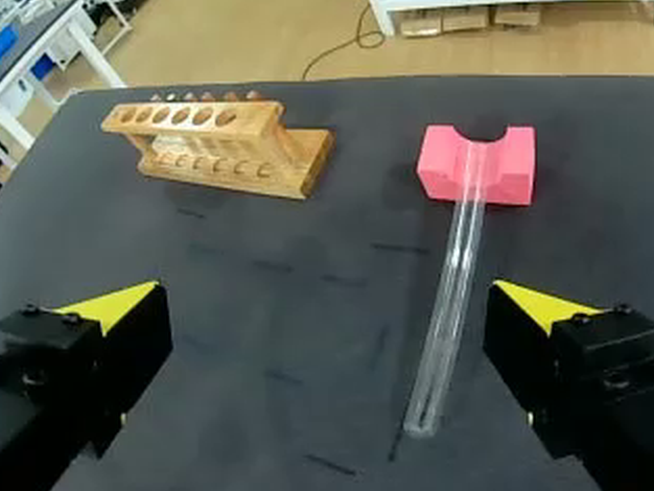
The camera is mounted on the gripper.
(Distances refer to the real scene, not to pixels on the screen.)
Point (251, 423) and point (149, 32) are 329.0 centimeters apart.
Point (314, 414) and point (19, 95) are 441.5 centimeters apart.
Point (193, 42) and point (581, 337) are 276.9 centimeters apart.
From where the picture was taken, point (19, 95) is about 329.2 centimeters away.
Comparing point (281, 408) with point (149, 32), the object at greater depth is point (149, 32).
